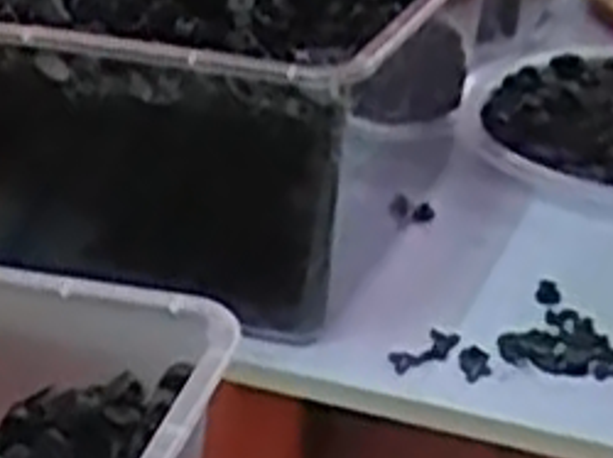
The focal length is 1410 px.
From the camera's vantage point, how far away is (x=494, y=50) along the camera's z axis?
0.99 m

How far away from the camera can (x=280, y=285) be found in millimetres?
648

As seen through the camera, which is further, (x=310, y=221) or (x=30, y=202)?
(x=30, y=202)

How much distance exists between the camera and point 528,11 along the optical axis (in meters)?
1.01

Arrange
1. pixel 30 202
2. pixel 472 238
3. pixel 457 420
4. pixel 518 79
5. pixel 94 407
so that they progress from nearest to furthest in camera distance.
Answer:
pixel 94 407 → pixel 457 420 → pixel 30 202 → pixel 472 238 → pixel 518 79

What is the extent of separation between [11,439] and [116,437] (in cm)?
6.7

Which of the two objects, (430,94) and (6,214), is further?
(430,94)

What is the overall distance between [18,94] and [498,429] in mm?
267

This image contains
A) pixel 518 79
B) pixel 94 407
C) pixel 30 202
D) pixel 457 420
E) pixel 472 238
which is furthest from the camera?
pixel 518 79

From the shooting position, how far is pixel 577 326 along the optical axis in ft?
2.19

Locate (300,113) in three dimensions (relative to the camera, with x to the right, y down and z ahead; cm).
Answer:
(-0.3, -4.9, 60.3)

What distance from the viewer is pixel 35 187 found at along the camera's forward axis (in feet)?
2.25

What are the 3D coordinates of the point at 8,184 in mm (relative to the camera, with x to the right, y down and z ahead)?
(-145, -22, 692)

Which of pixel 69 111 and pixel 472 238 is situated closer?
pixel 69 111

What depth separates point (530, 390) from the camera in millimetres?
633

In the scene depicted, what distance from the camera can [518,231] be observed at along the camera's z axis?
783mm

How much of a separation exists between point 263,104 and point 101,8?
0.14 meters

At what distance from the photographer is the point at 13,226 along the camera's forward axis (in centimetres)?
70.6

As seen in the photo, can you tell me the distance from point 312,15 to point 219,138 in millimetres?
123

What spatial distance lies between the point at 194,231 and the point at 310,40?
11.2 cm

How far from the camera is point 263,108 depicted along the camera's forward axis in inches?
23.74

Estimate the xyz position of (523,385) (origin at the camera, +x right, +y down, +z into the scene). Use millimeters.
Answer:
(98, 71, 635)

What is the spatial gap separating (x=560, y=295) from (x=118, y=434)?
0.914 ft
